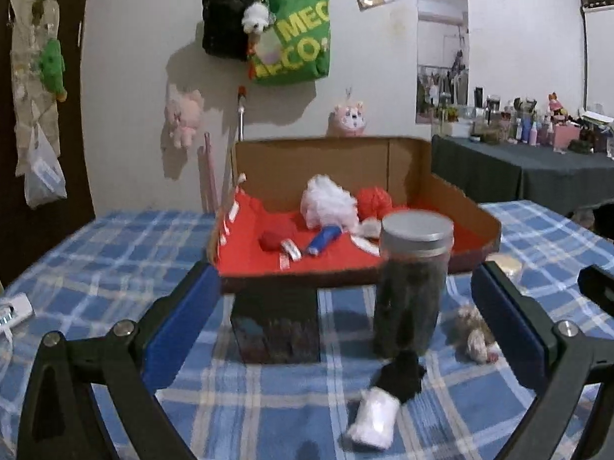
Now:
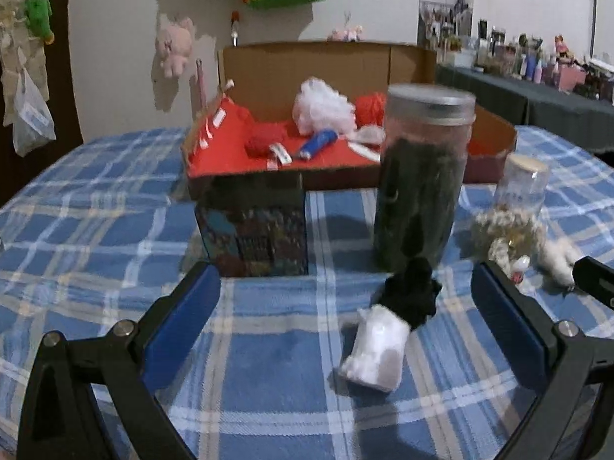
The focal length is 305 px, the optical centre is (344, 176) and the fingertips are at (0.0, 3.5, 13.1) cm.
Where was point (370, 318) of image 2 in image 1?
[369, 397]
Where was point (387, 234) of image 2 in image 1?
[383, 331]
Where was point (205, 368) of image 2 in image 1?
[241, 433]
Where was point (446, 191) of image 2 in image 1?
[429, 301]
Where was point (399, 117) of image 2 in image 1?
[391, 250]
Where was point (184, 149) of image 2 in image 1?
[207, 250]
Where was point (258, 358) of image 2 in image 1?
[283, 425]
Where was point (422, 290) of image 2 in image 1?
[411, 375]
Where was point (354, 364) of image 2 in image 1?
[357, 430]
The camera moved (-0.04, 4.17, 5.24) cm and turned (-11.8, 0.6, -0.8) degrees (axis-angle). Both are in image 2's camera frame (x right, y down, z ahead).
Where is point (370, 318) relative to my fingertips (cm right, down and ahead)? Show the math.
In image 1: (369, 397)
Lens distortion: too large to triangulate
Depth by eye ≈ 15.3 cm
Right of the camera ≈ 1.4 cm
Down from the camera ≈ 7.7 cm
From the fingertips = (right, down, depth) - fingertips = (1.4, 7.7, 15.3) - (0.0, 3.5, 13.1) = (1.4, 4.2, 2.2) cm
Between the fingers? no
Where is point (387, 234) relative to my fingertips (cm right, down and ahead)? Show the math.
In image 1: (383, 331)
Lens distortion: too large to triangulate
Depth by eye ≈ 20.6 cm
Right of the camera = (x - centre x) × depth / focal length = (387 - 344) × 20.6 / 305 = 2.9 cm
Down from the camera = (y - centre y) × depth / focal length = (234 - 176) × 20.6 / 305 = 3.9 cm
From the fingertips = (right, down, depth) - fingertips = (2.9, 3.9, 20.6) - (0.0, 3.5, 13.1) = (2.9, 0.4, 7.5) cm
Between the fingers? no
